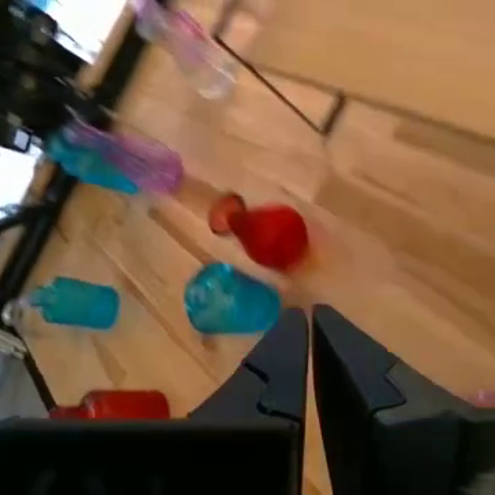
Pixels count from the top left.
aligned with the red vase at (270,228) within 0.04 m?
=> No
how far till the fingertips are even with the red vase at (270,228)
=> Still 32.4 cm.
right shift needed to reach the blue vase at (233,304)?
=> No
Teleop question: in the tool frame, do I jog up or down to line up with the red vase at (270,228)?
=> To aim directly at the red vase at (270,228), the end effector must shift, in its own frame, down.
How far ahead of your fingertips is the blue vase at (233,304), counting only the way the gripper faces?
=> About 27.1 cm, forward only.
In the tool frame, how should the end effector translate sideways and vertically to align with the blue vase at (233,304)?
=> The gripper should go 4.2 cm to the left and 13.6 cm down.
